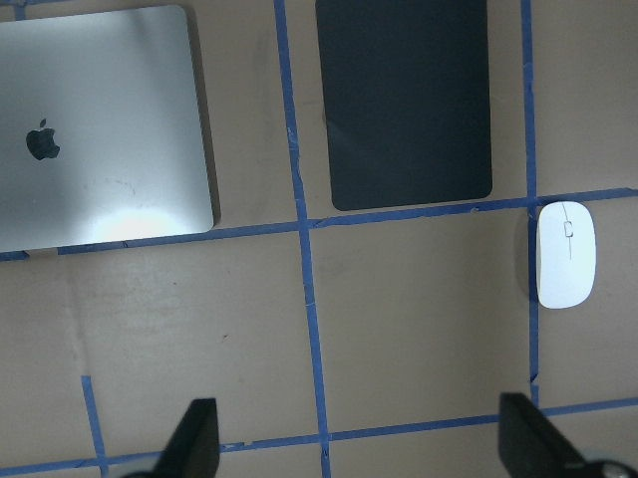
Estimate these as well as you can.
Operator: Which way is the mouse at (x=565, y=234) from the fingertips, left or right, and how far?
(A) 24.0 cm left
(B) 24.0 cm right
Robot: B
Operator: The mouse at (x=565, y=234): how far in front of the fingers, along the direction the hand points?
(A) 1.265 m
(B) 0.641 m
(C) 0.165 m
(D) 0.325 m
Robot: D
